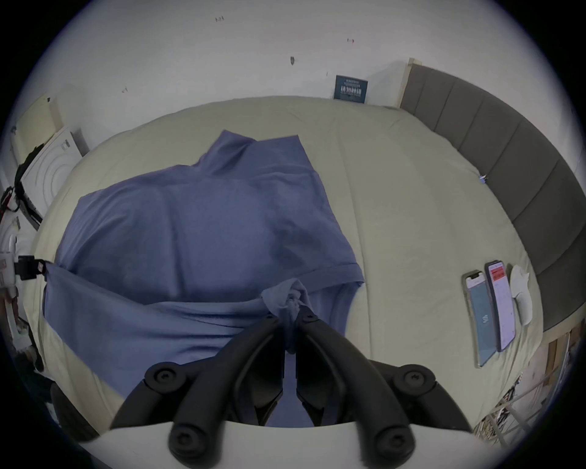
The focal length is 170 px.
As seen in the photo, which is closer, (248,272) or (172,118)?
(248,272)

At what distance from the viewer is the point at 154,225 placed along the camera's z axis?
0.191m

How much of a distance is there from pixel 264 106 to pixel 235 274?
584mm

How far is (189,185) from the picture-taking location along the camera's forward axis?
0.233 m

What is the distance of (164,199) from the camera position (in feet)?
0.704

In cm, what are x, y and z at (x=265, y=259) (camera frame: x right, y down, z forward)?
(-2.8, 2.6, 17.7)

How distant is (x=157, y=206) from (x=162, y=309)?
0.516 ft

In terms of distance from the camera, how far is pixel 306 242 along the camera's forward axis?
0.182m

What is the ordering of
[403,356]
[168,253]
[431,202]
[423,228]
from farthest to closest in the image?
[431,202], [423,228], [168,253], [403,356]

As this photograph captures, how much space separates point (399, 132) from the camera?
0.403 meters

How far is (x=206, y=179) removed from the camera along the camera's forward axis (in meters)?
0.238

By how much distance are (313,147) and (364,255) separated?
0.229 metres

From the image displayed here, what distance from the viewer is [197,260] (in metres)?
0.175

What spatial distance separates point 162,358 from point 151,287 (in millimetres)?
82

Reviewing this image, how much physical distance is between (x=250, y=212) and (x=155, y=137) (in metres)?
0.523

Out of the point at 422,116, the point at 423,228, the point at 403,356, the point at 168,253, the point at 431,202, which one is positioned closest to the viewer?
the point at 403,356

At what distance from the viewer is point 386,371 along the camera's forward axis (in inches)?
1.94

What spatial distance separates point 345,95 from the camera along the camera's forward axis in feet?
2.294

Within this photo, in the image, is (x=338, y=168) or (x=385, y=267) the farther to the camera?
(x=338, y=168)

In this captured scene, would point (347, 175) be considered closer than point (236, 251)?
No

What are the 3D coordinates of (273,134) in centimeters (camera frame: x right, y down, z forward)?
(-4.3, -21.8, 33.7)

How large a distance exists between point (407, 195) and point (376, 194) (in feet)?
0.210

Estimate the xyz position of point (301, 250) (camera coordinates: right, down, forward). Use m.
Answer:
(0.009, 0.017, 0.178)
